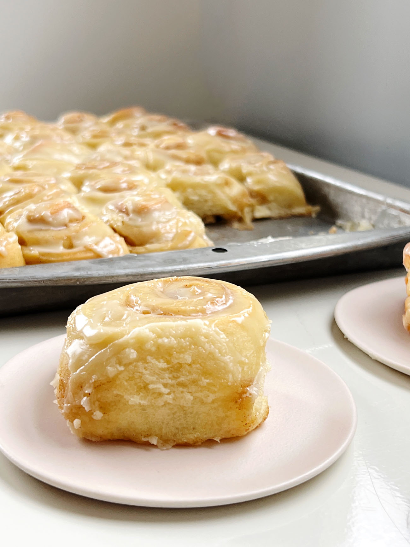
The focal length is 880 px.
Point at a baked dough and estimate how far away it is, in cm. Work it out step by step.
Position in the image: (166, 364)
Edges: (54, 380), (264, 349)
Size in pixels = √((264 - 54)² + (380 - 349)²) = 212 px
Real size ≈ 8.0 cm
Distance = focal length × real size / size in pixels = 880 × 8.0 / 212 = 33.2 cm
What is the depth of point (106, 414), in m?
0.33
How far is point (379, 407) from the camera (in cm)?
37.2
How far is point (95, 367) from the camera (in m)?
0.33
